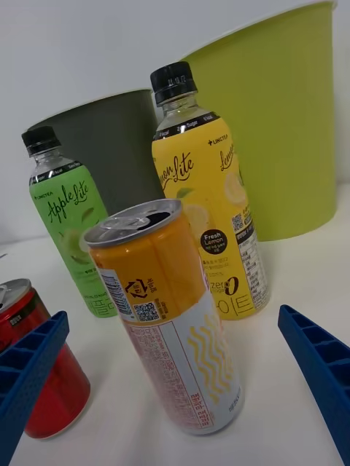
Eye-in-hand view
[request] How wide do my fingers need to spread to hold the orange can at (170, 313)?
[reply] approx. 46 mm
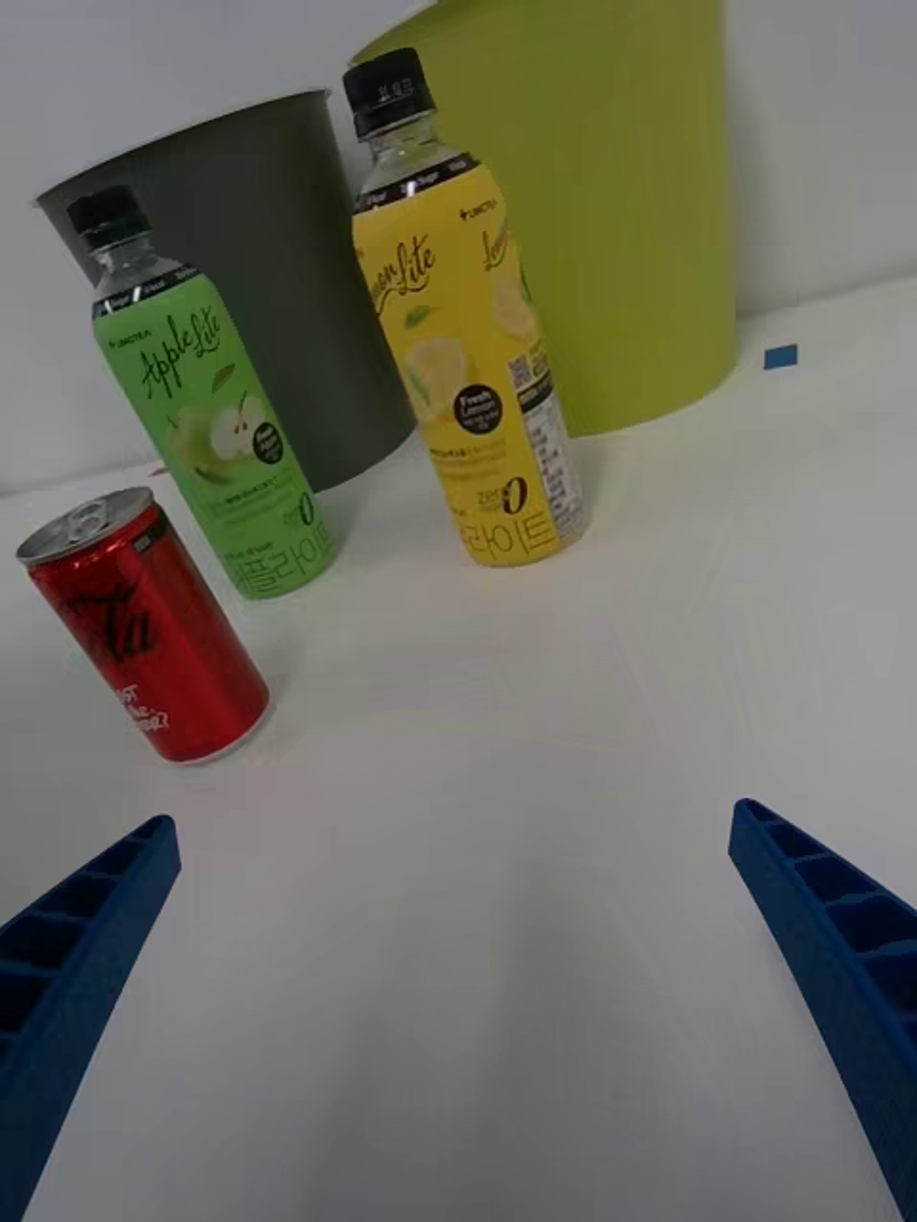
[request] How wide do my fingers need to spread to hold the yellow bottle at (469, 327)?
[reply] approx. 60 mm
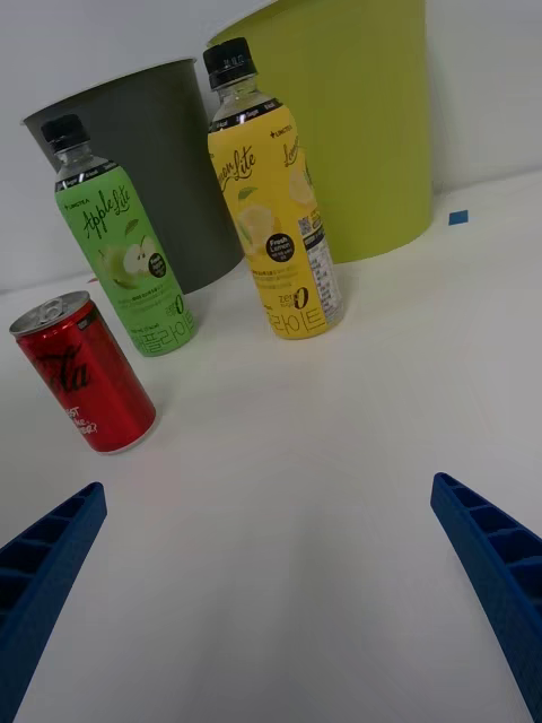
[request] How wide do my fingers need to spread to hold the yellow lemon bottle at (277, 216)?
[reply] approx. 61 mm
